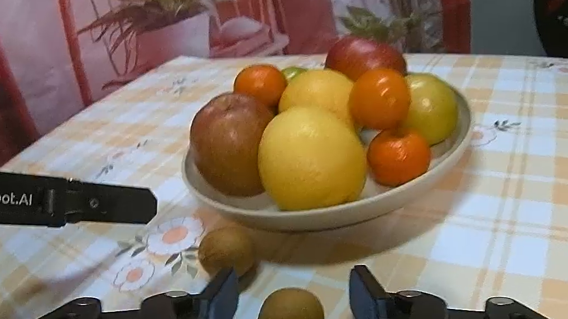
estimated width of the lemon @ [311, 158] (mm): 55
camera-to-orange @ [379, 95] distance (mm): 222
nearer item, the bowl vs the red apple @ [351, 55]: bowl
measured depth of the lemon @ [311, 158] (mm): 201
